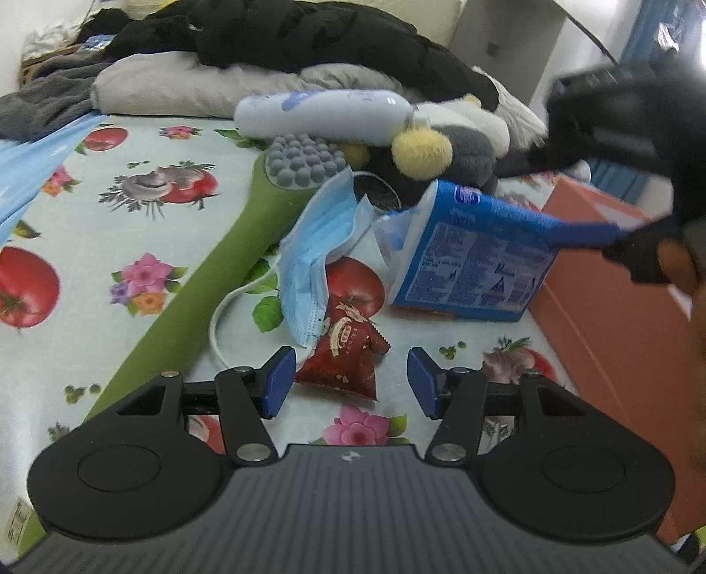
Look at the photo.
How much distance separates the camera from point (293, 140) (meters)? Number only.

0.308

Which one is deeper in the image, point (475, 392) or point (436, 297)?

point (436, 297)

Find the depth of point (163, 195). In meters, please. Number only.

0.270

Is point (585, 294) or is point (405, 386) the farther one from the camera?

point (585, 294)

Estimate the distance from the camera to point (270, 92). In meters, please. Number only.

0.428

